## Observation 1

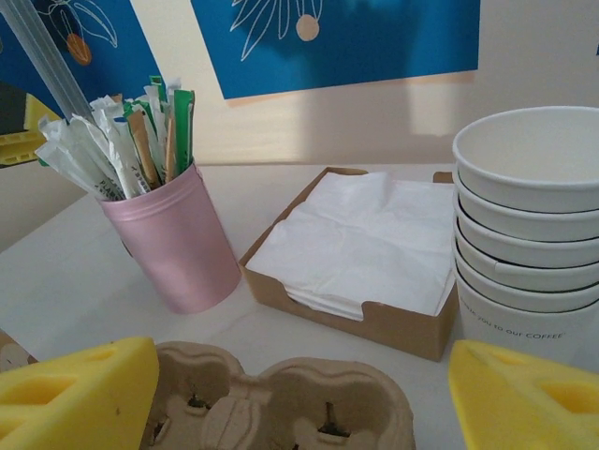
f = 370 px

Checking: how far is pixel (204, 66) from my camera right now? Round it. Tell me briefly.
Approximately 64 centimetres.
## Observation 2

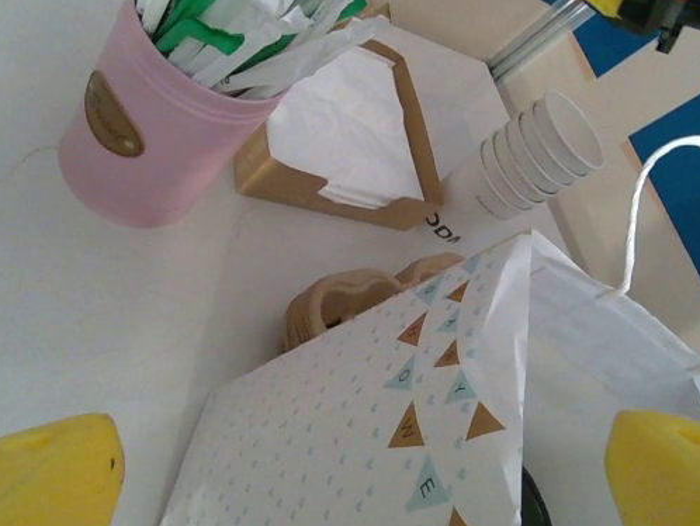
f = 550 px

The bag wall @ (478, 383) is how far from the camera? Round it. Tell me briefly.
Close to 17 centimetres.
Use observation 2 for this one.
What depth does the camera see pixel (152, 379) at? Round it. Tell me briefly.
37 centimetres.
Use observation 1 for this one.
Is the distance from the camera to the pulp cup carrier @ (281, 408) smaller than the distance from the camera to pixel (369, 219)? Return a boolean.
true
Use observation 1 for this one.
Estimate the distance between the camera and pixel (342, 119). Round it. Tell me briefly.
Roughly 60 centimetres.
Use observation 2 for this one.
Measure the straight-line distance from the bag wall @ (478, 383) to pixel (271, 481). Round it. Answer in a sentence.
The distance is about 12 centimetres.
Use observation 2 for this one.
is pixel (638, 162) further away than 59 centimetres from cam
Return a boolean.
true
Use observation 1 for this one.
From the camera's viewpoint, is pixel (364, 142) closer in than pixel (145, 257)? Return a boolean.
false
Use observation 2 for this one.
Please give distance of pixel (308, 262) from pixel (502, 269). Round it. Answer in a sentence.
My estimate is 31 centimetres.
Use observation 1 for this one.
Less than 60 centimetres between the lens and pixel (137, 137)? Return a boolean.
true
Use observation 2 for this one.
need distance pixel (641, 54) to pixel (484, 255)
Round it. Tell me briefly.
approx 77 centimetres
